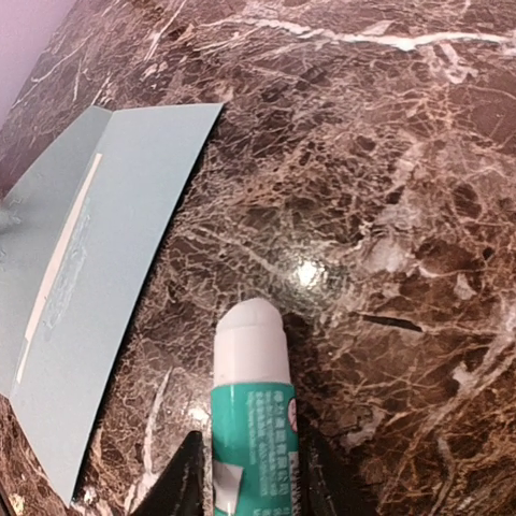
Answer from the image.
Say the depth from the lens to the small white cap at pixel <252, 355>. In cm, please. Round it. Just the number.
9

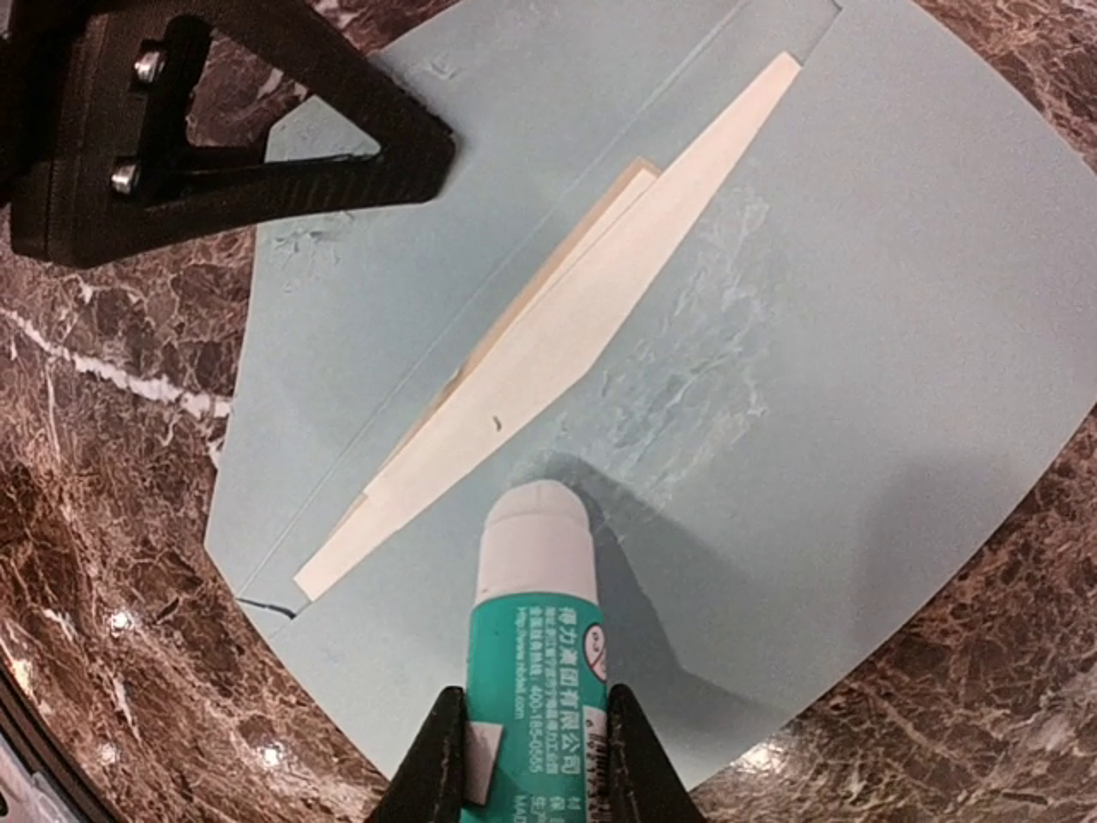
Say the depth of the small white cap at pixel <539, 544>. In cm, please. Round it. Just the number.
10

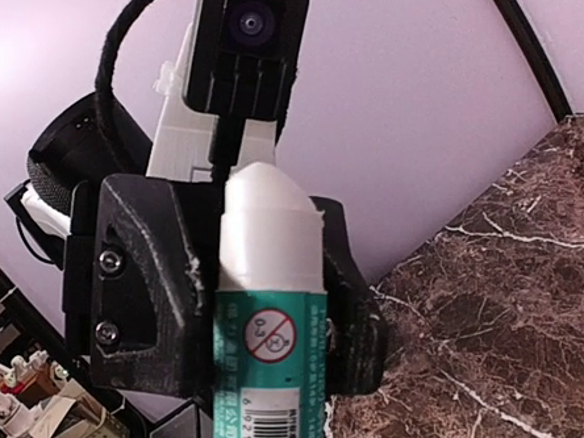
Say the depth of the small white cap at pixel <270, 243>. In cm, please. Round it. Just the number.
8

